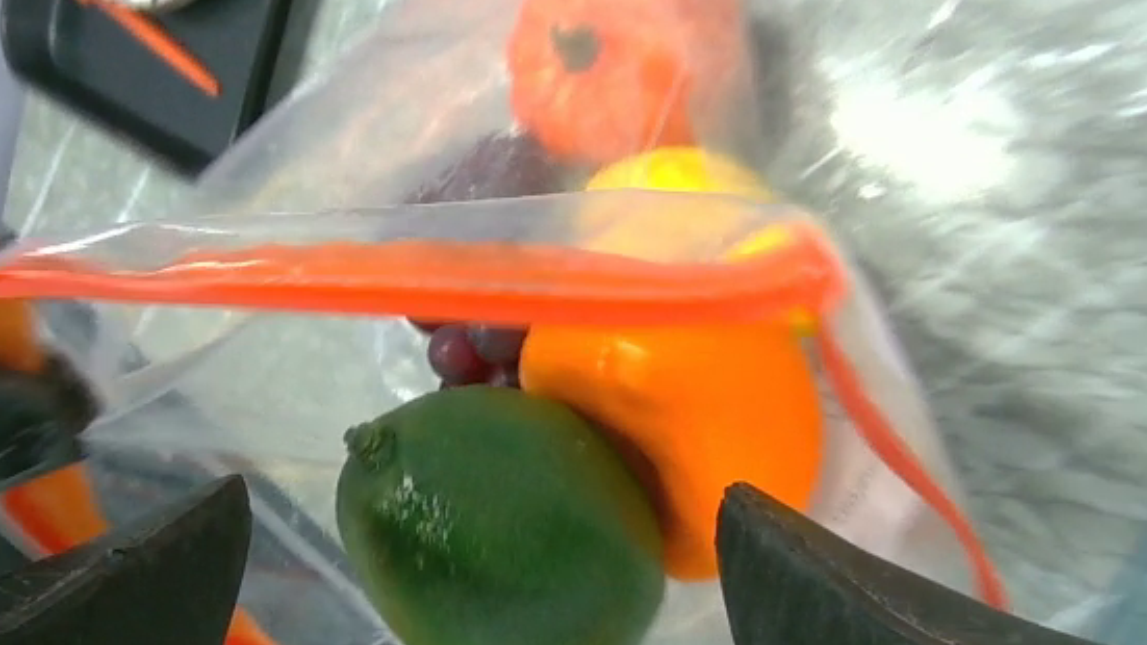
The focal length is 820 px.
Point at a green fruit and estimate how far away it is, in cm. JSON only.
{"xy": [500, 533], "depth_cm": 16.1}
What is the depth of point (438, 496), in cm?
16.2
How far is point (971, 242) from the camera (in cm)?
25.0
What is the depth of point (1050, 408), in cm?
24.2
